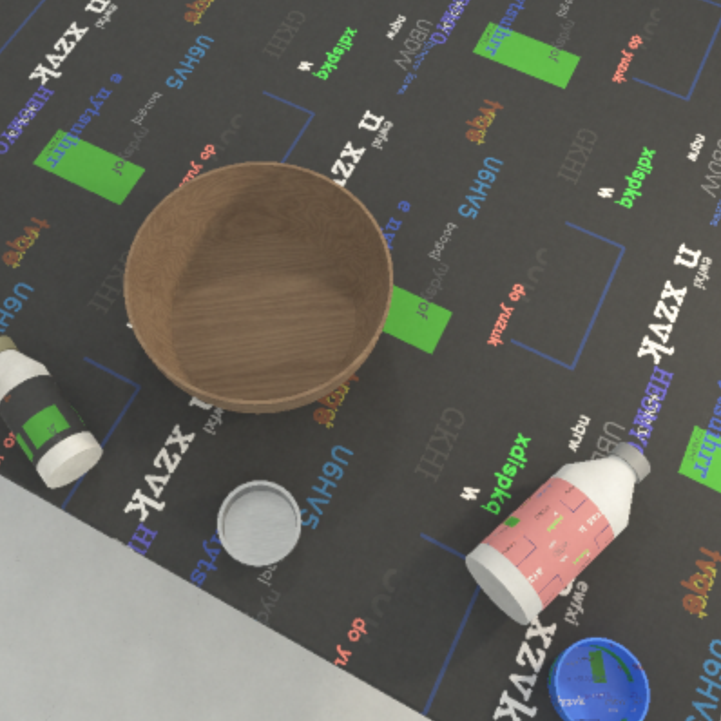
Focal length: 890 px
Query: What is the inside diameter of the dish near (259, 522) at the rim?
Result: 5.7 centimeters.
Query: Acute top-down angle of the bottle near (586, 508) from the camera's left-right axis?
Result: 42°.
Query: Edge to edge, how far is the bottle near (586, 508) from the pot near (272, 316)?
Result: 15.5 centimeters.
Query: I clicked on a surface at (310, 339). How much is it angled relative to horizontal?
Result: 0°.
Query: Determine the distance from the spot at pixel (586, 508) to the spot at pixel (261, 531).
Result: 24.1 centimeters.
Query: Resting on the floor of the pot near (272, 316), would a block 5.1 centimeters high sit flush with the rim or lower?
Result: Yes.
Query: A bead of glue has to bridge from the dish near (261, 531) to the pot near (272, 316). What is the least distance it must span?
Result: 5.1 centimeters.
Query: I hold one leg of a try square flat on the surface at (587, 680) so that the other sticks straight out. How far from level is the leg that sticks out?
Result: 90°.
